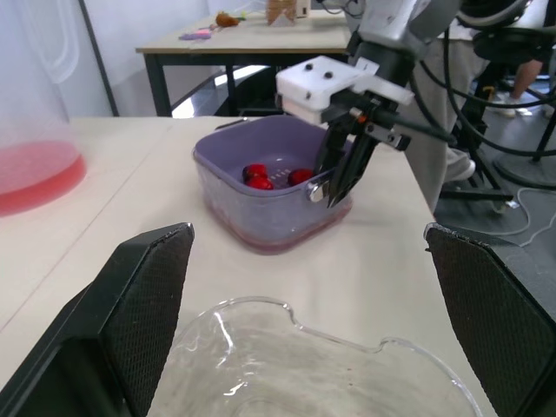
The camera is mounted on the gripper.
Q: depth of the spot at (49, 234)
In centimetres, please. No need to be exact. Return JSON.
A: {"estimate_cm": 38}
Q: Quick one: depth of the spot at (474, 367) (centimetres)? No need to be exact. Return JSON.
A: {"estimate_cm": 8}
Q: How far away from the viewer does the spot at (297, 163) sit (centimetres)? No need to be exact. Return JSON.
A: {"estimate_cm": 44}
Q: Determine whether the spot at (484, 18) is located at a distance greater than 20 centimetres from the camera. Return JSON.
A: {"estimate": true}
